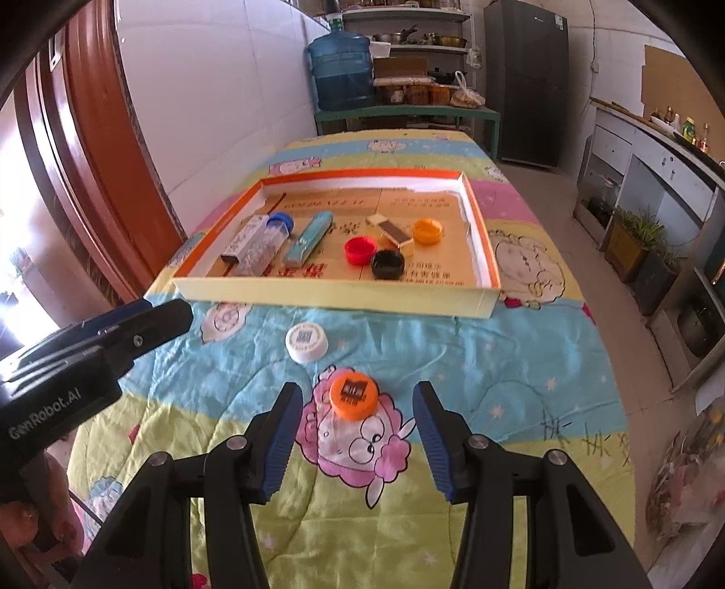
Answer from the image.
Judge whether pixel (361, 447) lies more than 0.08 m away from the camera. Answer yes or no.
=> Yes
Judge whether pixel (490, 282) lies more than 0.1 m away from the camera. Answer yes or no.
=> Yes
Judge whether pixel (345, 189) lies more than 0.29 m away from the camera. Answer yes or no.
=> Yes
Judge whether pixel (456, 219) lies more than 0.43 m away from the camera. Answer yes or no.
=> No
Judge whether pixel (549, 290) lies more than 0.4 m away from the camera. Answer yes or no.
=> No
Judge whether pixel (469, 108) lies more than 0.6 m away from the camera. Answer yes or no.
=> Yes
